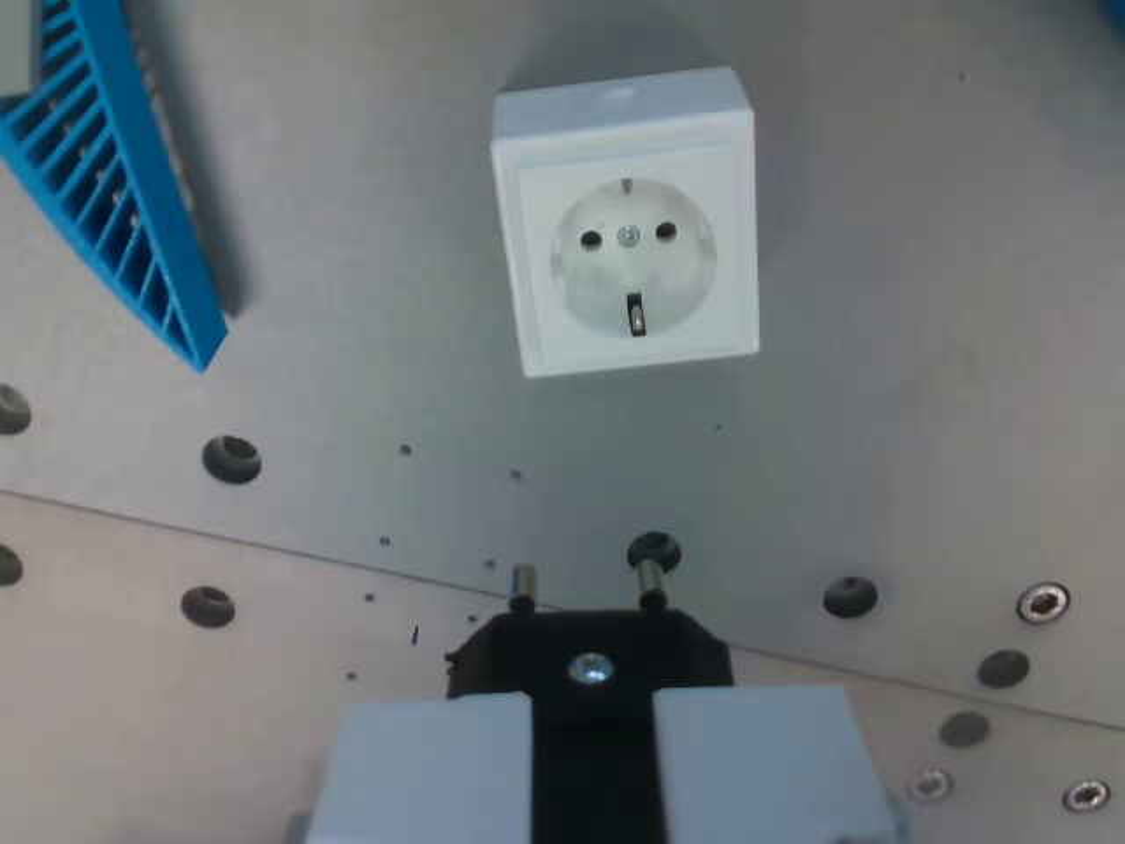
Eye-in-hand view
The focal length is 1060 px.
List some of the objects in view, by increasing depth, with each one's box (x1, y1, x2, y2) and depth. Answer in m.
1. white power socket: [492, 69, 759, 376], 0.265 m
2. metal screw: [617, 225, 640, 248], 0.270 m
3. blue plastic bracket: [0, 0, 227, 371], 0.272 m
4. metal screw: [1018, 582, 1071, 624], 0.370 m
5. metal screw: [905, 768, 953, 804], 0.412 m
6. metal screw: [1063, 781, 1111, 814], 0.416 m

